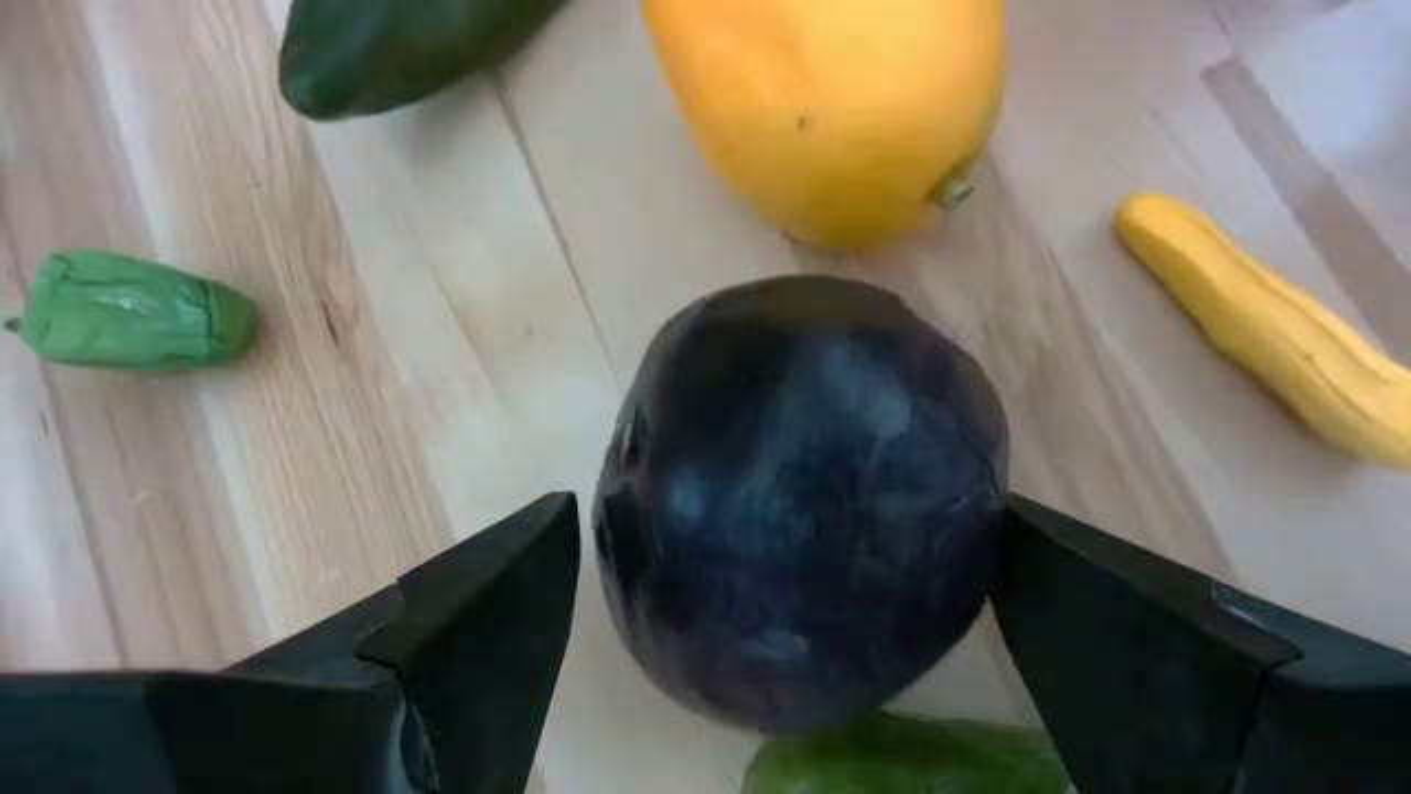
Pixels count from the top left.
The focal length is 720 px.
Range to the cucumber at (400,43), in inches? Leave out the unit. 5.5
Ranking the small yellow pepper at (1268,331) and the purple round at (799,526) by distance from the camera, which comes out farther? small yellow pepper
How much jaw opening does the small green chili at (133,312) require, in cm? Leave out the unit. 2.2
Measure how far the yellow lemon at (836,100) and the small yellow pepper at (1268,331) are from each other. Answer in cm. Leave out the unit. 8.8
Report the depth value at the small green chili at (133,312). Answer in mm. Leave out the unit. 141
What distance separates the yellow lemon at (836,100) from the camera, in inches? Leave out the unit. 4.0
